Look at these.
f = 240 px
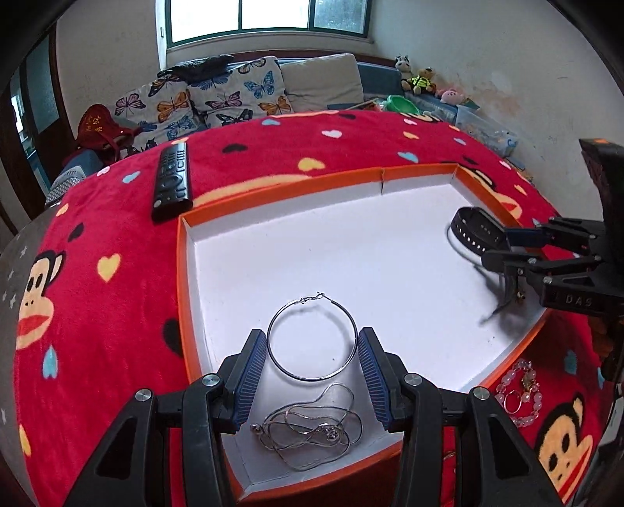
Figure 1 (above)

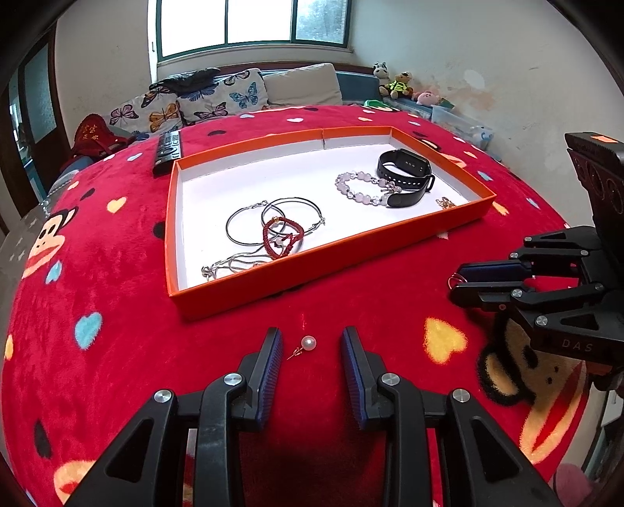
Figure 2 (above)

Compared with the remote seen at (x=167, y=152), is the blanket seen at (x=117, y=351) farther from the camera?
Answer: no
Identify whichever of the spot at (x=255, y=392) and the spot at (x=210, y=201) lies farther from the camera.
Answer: the spot at (x=210, y=201)
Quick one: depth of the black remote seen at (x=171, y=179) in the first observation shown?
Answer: 21.6 centimetres
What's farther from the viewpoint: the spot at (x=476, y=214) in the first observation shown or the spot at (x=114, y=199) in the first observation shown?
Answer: the spot at (x=114, y=199) in the first observation shown
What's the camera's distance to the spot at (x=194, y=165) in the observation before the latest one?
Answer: 25.9 centimetres
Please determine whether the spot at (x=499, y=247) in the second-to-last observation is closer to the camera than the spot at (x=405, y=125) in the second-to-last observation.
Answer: yes
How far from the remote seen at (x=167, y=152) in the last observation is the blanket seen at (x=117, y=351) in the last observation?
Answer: 27.7 centimetres
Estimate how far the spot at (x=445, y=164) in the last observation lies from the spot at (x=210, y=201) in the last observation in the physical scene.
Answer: 27.3 centimetres
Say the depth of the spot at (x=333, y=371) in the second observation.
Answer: 12.0 centimetres
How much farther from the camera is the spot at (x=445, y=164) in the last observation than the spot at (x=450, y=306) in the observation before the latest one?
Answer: 8.5 centimetres
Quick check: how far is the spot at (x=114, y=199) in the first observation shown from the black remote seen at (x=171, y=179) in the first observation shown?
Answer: 10.6 centimetres
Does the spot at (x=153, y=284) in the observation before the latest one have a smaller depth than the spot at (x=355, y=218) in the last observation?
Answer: yes
